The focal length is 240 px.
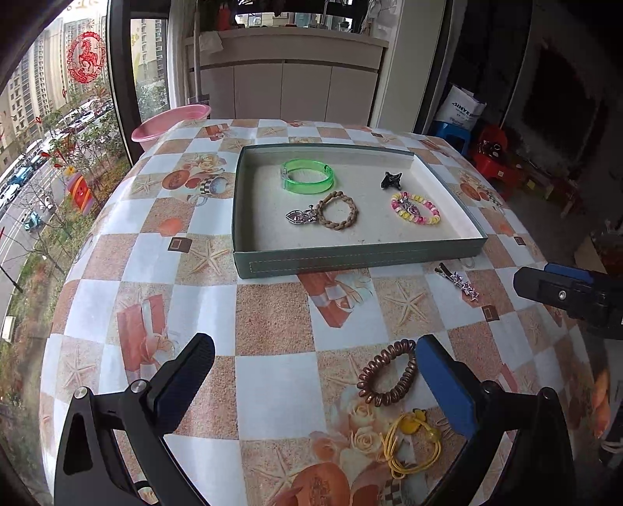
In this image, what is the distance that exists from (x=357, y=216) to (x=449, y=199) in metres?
0.153

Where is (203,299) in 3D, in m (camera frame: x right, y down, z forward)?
(-0.097, 0.029, 0.195)

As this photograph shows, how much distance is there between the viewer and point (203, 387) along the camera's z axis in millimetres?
150

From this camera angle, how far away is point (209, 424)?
0.438 ft

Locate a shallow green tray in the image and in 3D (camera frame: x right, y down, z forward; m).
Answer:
(351,262), at (0.034, -0.004, 0.221)

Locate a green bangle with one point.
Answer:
(308, 176)

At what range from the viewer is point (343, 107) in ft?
4.198

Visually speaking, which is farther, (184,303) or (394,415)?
(184,303)

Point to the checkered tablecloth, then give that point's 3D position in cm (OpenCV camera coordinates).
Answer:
[273,319], at (-3.4, 4.4, 19.4)

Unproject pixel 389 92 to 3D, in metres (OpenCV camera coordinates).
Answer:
(0.441, -1.027, 1.092)

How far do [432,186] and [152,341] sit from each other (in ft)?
1.352

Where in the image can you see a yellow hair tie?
(411,442)

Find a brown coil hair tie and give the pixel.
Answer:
(388, 378)

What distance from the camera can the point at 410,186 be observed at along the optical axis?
1.126 feet

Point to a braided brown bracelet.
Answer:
[338, 211]

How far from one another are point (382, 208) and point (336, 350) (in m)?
0.194

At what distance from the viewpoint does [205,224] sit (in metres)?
0.249

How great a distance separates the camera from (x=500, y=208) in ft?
1.157

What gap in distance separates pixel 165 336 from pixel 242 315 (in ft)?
0.233

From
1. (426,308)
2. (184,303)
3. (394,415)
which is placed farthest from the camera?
(426,308)

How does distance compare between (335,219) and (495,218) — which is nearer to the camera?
(335,219)

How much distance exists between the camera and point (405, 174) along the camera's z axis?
36.6cm

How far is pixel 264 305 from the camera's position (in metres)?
0.201
